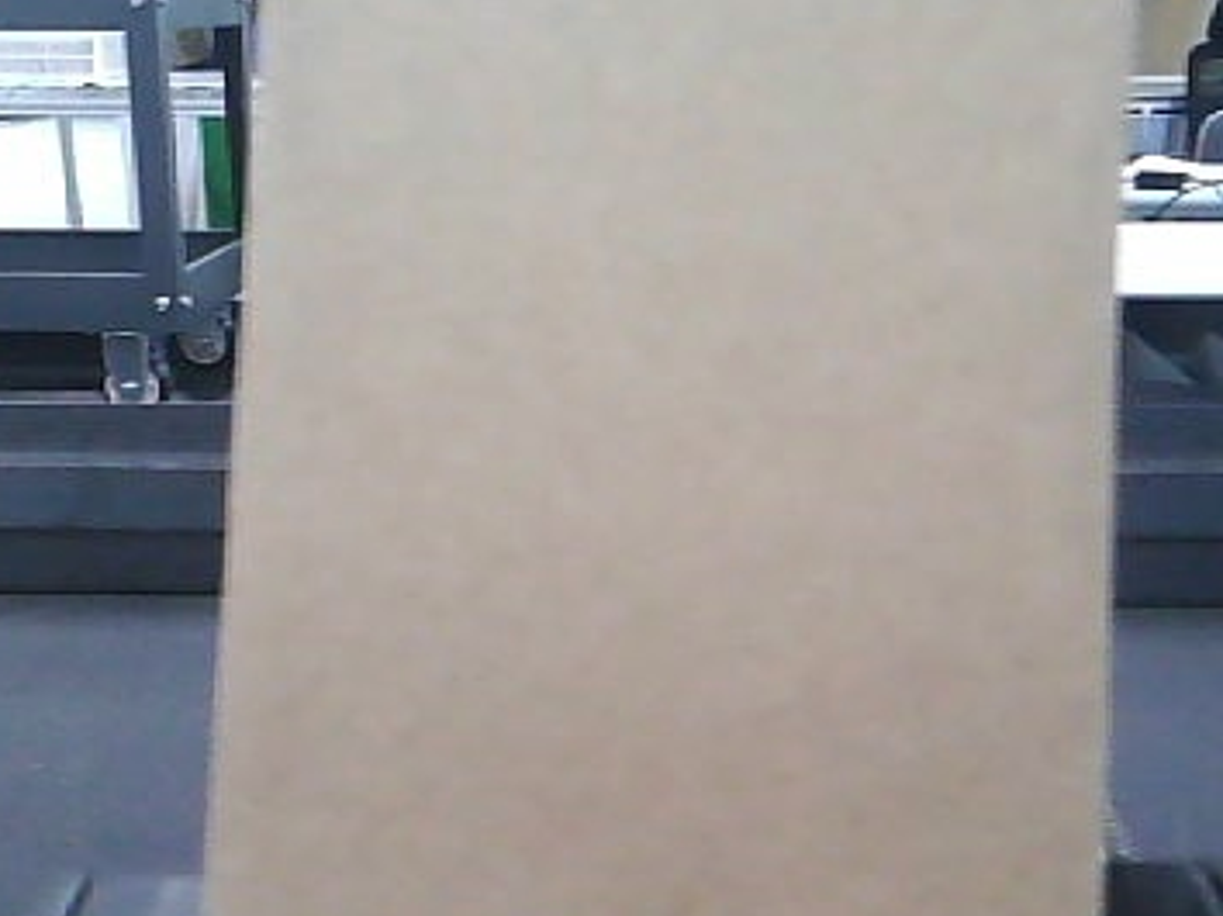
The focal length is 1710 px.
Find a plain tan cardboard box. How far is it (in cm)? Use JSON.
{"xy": [661, 803], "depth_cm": 9.4}
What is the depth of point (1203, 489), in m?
0.922
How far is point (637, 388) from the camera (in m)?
0.095
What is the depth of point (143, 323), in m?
1.714
